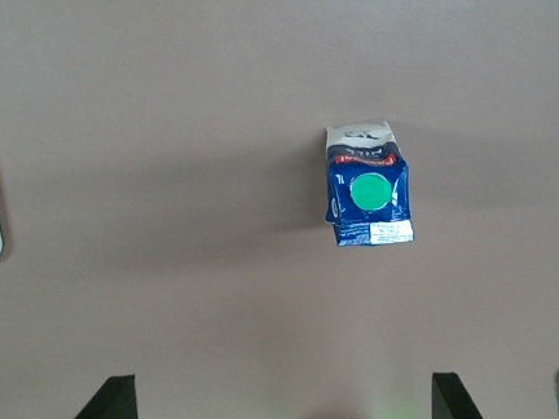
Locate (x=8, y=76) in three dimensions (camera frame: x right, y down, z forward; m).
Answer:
(-0.330, -0.162, 0.630)

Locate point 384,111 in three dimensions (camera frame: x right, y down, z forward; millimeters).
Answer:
(129, -119, 599)

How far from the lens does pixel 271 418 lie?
0.742m

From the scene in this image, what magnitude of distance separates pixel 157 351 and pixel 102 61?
397 millimetres

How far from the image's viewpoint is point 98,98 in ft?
2.058

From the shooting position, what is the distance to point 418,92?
588mm

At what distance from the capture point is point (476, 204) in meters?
0.621

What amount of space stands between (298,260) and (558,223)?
341 millimetres

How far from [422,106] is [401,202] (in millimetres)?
214

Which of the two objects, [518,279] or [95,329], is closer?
[518,279]

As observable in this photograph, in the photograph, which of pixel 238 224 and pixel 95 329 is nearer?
pixel 238 224

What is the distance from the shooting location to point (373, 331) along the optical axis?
0.686 m

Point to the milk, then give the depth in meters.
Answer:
(366, 198), 0.427 meters

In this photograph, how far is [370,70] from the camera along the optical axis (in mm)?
586

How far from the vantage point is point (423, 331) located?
0.679 meters

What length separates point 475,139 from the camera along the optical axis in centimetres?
59.8

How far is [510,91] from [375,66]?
16.5 centimetres

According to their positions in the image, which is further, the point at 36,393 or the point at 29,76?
the point at 36,393
